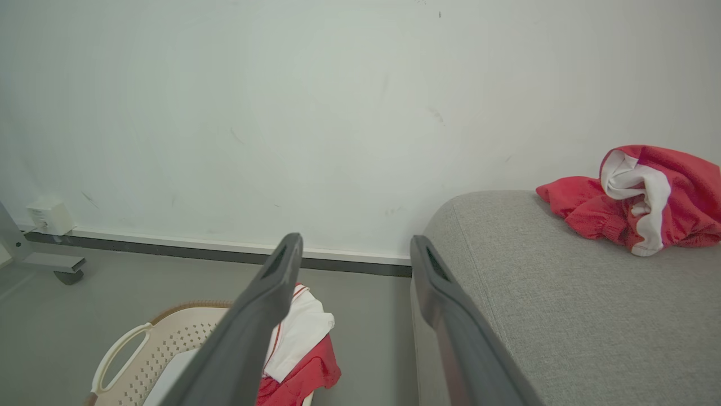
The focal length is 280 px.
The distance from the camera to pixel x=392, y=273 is 30 inches.
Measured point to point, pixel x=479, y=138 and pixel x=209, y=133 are 23 inches apart.
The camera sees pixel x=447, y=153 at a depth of 23 inches.
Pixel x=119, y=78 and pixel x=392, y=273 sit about 31 inches from each other.
